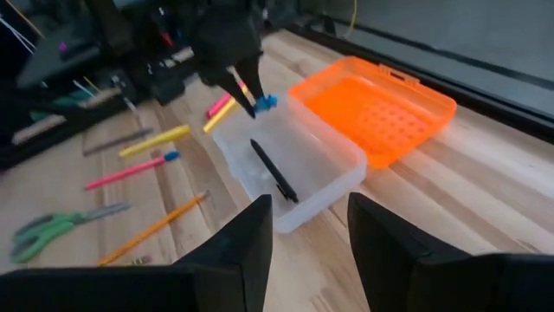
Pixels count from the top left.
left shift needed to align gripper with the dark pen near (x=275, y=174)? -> yep
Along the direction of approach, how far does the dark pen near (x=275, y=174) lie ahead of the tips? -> 23.3cm
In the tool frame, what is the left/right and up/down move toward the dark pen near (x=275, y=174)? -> left: 1.9cm, down: 9.3cm
